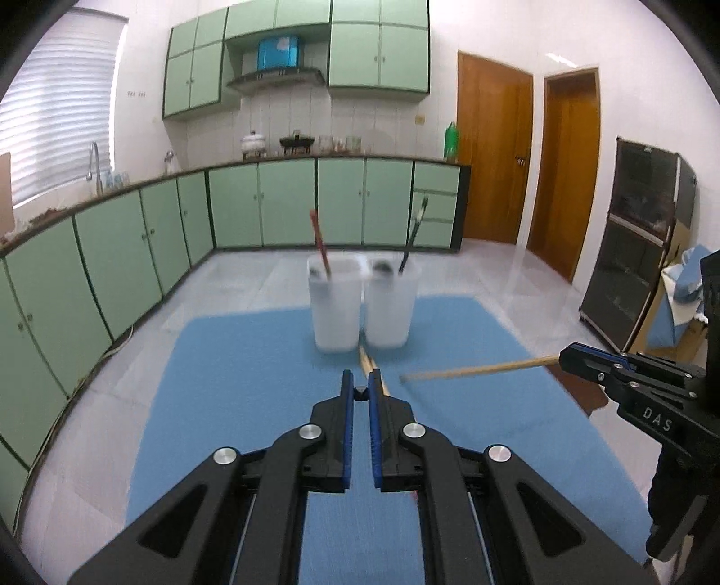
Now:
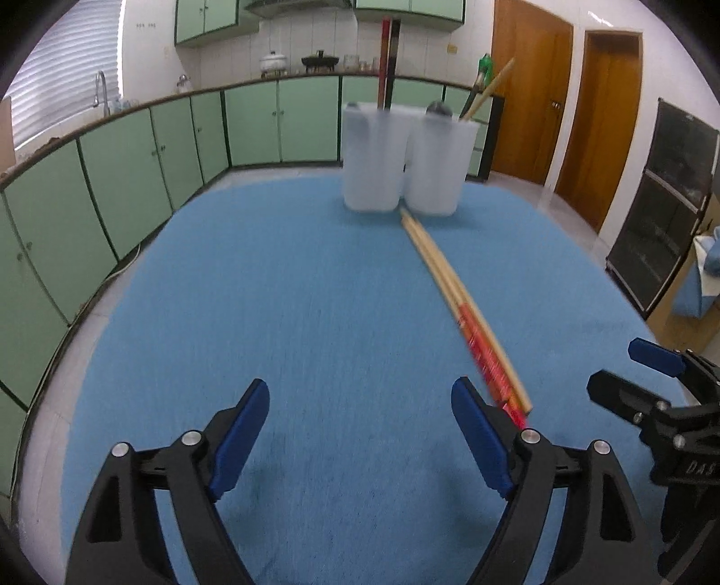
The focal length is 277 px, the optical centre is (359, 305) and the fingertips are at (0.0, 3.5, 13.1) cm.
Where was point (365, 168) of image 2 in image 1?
[329, 319]
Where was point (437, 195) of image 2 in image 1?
[388, 332]
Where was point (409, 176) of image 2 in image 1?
[366, 314]
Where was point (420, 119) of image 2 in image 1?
[369, 279]
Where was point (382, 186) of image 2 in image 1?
[344, 331]
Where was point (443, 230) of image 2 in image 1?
[396, 364]
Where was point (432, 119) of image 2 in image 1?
[378, 279]
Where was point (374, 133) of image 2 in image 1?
[334, 295]
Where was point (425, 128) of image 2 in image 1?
[373, 287]
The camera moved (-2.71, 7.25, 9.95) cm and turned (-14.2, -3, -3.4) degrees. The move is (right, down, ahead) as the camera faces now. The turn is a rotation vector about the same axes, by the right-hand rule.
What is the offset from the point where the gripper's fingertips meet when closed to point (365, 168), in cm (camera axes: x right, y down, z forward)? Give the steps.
Match in image 1: (329, 319)
Lens distortion: too large to triangulate
Depth ~ 26.8 cm
Right of the camera ~ 0.6 cm
Down from the camera ~ -14.7 cm
From the fingertips = (right, down, depth) - fingertips = (0.6, -14.7, 26.8) - (0.0, 3.5, 13.1) = (0.6, -18.2, 13.7) cm
Between the fingers? no
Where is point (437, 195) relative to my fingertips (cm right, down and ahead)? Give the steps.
Match in image 1: (388, 332)
Lens distortion: too large to triangulate
Depth ~ 29.6 cm
Right of the camera ~ 9.1 cm
Down from the camera ~ -13.0 cm
From the fingertips = (right, down, depth) - fingertips = (9.1, -13.0, 29.6) - (0.0, 3.5, 13.1) = (9.1, -16.5, 16.5) cm
Between the fingers? no
